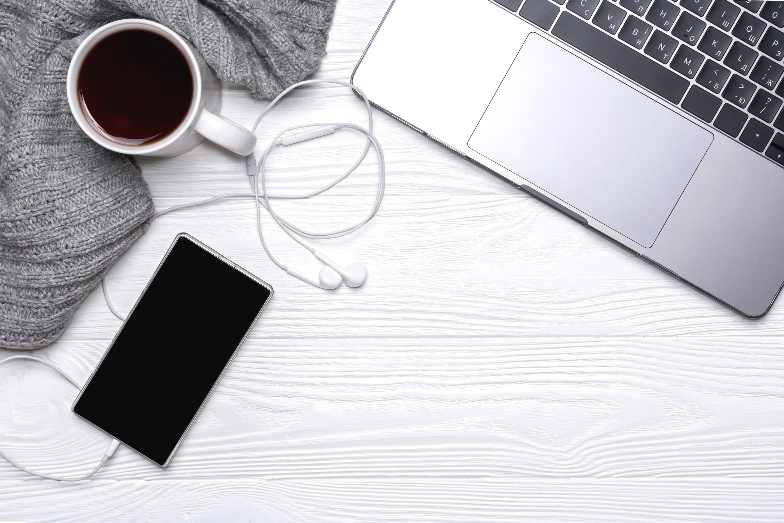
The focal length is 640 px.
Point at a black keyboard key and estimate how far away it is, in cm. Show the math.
Location: (620, 57)
Edges: (557, 21), (683, 93)
Span in the image = sqrt((683 - 557)^2 + (93 - 21)^2) = 145 px
Actual span: about 9.3 cm
Depth = focal length * actual span / span in the image = 640 * 9.3 / 145 = 41.0 cm
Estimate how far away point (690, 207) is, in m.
0.424
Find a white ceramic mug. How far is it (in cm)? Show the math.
Location: (196, 113)
Edges: (73, 53), (254, 146)
Span in the image = sqrt((254 - 73)^2 + (146 - 53)^2) = 203 px
Actual span: about 11.9 cm
Depth = focal length * actual span / span in the image = 640 * 11.9 / 203 = 37.5 cm
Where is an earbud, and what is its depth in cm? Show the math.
Location: (348, 272)
Edges: (313, 253), (365, 279)
Span in the image = sqrt((365 - 313)^2 + (279 - 253)^2) = 58 px
Actual span: about 4.0 cm
Depth = focal length * actual span / span in the image = 640 * 4.0 / 58 = 44.1 cm
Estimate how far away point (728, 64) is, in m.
0.406
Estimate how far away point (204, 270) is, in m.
0.433
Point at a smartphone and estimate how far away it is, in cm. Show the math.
Location: (171, 349)
Edges: (117, 438), (226, 260)
Span in the image = sqrt((226 - 117)^2 + (438 - 260)^2) = 209 px
Actual span: about 14.2 cm
Depth = focal length * actual span / span in the image = 640 * 14.2 / 209 = 43.5 cm
